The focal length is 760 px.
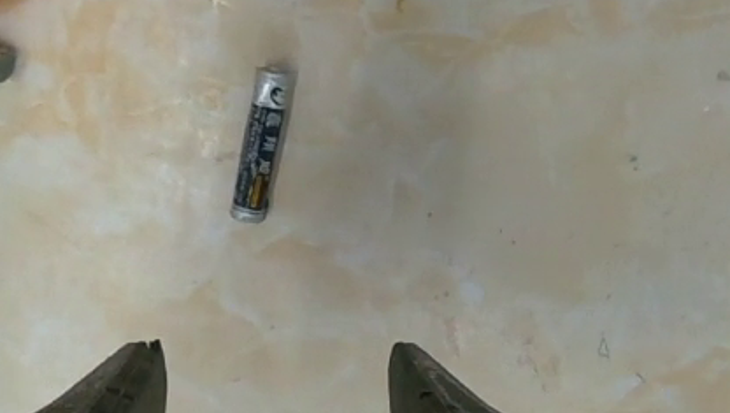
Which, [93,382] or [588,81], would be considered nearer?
[93,382]

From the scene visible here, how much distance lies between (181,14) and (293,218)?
0.214 ft

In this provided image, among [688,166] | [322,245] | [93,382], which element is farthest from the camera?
[322,245]

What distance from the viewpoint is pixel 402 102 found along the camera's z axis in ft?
0.664

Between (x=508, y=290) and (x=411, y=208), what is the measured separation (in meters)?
0.034

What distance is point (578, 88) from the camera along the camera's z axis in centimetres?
19.2

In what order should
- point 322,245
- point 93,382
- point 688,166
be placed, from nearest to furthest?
point 93,382 < point 688,166 < point 322,245

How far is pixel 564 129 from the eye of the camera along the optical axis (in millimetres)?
194

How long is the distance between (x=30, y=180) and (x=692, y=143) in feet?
0.625

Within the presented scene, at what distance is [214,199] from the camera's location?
0.727 ft

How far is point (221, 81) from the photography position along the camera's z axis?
214mm

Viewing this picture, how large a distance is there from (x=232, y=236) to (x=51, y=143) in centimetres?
6.6

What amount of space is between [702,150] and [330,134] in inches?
3.60

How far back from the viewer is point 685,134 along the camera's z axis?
0.616 ft

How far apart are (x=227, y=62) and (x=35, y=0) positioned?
0.065 metres

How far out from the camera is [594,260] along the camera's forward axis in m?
0.199

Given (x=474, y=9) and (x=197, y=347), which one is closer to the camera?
(x=474, y=9)

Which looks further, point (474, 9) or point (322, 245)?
point (322, 245)

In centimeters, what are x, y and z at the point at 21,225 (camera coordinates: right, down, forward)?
(-11.3, 0.6, 24.0)

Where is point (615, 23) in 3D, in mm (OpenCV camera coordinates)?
(58, -43, 187)

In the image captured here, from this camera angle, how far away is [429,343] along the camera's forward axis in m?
0.214

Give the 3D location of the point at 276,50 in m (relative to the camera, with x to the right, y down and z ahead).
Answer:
(-0.025, -0.042, 0.208)

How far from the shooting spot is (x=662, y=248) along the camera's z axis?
7.64 inches
